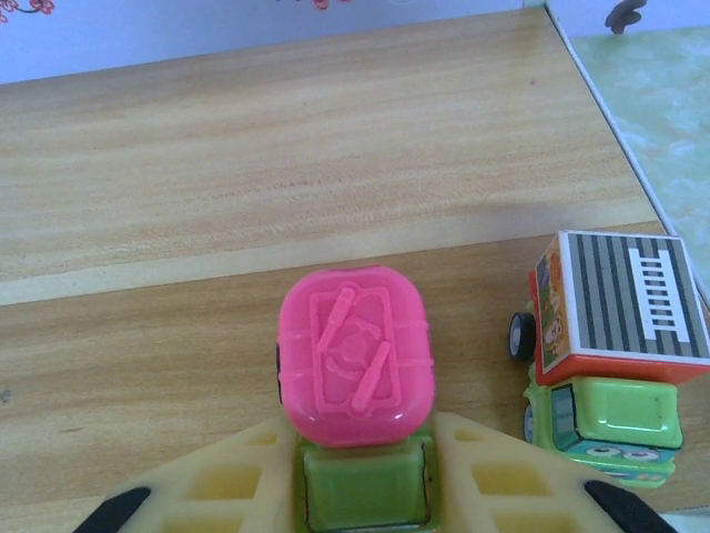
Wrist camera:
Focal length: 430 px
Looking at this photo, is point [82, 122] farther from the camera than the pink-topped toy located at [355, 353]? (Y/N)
Y
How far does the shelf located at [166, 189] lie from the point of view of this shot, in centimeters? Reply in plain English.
The shelf located at [166, 189] is at a depth of 16.1 centimeters.
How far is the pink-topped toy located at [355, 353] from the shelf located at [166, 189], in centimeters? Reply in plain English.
As the crow flies, the pink-topped toy located at [355, 353] to the shelf located at [166, 189] is 12.4 centimeters.
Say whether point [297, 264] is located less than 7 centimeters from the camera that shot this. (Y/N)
N
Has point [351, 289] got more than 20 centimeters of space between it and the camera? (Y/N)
N
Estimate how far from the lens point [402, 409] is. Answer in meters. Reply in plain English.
Point [402, 409] is at a depth of 0.066 meters.
